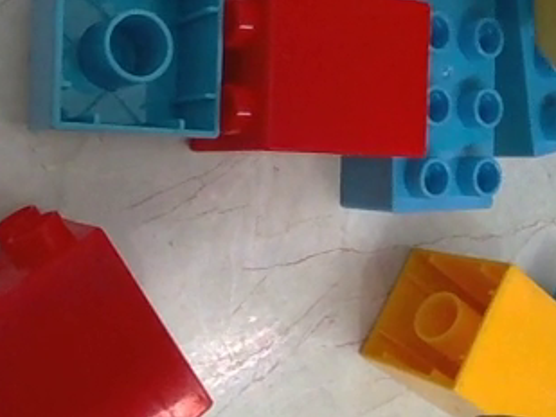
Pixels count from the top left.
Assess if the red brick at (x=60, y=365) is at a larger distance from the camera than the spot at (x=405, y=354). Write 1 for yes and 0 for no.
0

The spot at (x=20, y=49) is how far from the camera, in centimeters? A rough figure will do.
13 cm.

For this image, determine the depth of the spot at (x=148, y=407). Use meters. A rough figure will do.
0.12 m.

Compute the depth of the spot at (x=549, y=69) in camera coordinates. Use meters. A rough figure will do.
0.18 m.

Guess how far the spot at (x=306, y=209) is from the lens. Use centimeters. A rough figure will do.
17 cm.

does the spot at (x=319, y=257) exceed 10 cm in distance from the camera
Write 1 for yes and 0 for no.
1

